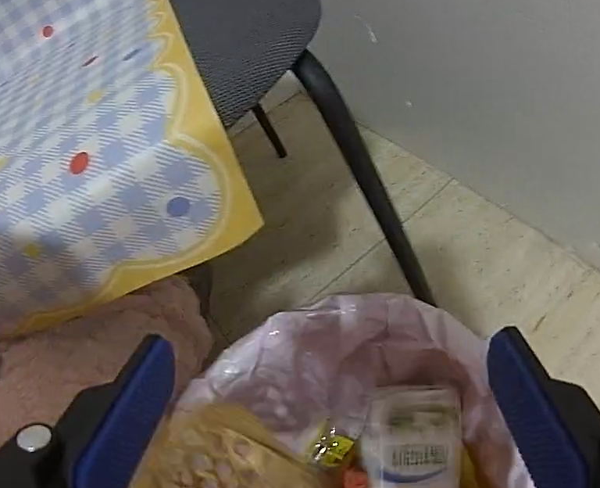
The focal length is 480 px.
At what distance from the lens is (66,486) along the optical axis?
0.067m

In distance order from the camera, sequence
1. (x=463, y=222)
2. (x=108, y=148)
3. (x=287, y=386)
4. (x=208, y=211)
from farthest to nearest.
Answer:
(x=463, y=222) > (x=287, y=386) > (x=208, y=211) > (x=108, y=148)

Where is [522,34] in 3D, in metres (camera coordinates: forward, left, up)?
(0.447, -0.239, 0.225)

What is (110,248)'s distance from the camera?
28.8 centimetres

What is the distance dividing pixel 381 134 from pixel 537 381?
838 millimetres

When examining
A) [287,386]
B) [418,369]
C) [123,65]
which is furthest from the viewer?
[287,386]

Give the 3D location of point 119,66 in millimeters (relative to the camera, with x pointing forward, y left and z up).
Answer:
(334, 141, 134)

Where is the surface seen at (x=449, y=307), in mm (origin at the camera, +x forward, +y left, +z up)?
(647, -207, -90)

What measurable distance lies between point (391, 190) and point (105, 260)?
0.600 meters

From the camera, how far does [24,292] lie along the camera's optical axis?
27.8 centimetres

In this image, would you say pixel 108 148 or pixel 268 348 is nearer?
pixel 108 148

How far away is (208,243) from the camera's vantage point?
0.313 m

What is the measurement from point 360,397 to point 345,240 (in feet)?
1.265

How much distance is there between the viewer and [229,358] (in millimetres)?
372

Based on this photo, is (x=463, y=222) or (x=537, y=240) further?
(x=463, y=222)

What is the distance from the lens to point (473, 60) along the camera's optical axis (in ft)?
1.787

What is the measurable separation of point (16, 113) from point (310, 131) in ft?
2.223

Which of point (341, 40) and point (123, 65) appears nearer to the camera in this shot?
point (123, 65)

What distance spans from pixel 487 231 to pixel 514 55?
29.7cm

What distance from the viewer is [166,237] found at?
0.300m

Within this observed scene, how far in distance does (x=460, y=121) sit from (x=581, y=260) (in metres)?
0.270

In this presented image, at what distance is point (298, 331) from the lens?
1.229 ft

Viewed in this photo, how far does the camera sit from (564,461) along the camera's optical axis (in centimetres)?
7.0
